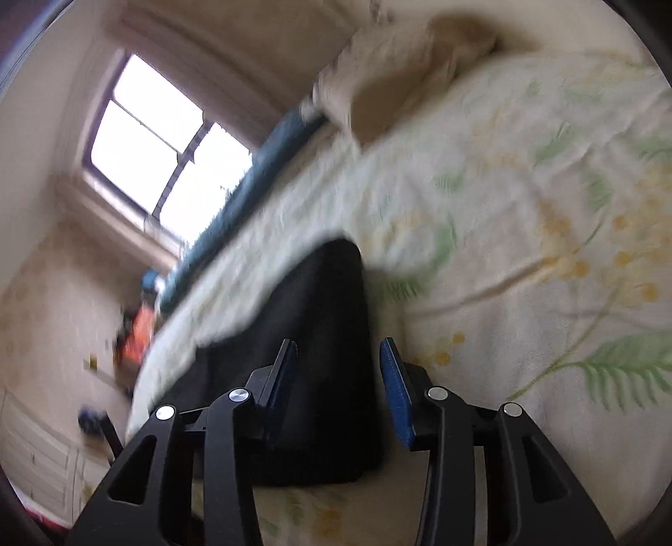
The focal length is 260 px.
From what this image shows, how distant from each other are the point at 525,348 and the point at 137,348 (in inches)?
99.28

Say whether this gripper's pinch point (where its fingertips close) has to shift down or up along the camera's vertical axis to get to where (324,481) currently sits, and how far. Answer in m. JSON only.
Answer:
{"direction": "down", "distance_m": 0.068}

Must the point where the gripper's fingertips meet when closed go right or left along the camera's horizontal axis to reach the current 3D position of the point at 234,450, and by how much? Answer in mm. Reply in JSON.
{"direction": "left", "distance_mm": 26}

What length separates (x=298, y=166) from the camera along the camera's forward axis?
2.362 ft

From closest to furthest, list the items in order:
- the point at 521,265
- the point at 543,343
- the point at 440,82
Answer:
1. the point at 543,343
2. the point at 521,265
3. the point at 440,82

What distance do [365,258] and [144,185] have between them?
2.568 meters

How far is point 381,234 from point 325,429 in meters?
0.144

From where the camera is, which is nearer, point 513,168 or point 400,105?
point 513,168

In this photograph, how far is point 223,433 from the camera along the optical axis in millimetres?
55

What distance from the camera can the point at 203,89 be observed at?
110.0cm

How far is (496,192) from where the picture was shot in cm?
12.6

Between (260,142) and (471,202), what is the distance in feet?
5.170

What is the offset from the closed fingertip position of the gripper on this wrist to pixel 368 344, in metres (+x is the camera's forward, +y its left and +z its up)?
(0.013, -0.016, 0.002)

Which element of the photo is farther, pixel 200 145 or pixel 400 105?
pixel 200 145

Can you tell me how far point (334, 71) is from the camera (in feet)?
1.713

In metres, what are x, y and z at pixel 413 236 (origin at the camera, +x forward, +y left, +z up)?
(0.166, -0.050, 0.031)

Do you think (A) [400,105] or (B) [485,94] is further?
(A) [400,105]

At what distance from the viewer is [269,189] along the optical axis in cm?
77.7

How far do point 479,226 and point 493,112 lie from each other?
14.8 centimetres

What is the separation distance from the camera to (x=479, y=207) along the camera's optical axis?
131mm

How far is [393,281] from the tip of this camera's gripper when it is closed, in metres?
0.059

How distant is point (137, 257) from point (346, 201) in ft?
8.665

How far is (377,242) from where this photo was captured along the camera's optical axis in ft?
0.640

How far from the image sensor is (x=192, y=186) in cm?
180.5

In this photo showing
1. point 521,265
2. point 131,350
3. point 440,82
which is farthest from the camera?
point 131,350

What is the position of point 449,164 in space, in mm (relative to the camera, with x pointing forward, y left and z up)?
(176, -88, 94)

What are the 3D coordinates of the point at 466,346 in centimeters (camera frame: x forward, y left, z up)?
(10.6, -5.9, -2.9)
